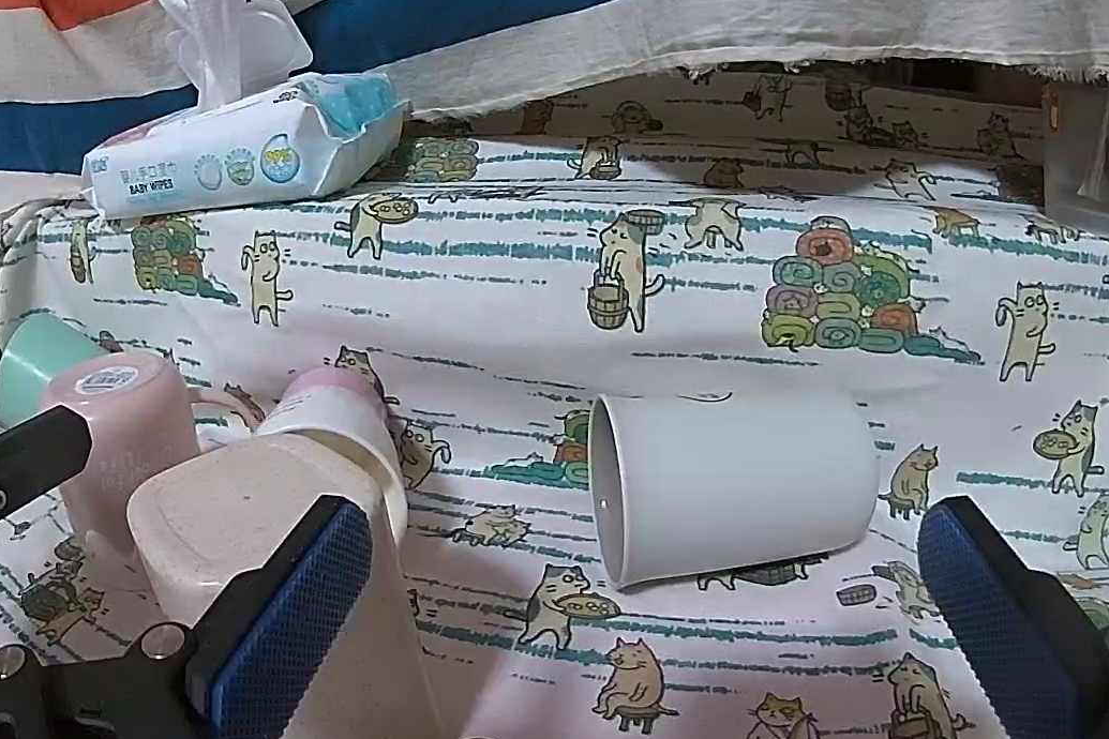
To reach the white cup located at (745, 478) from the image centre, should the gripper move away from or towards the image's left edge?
away from
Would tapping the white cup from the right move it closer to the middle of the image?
yes
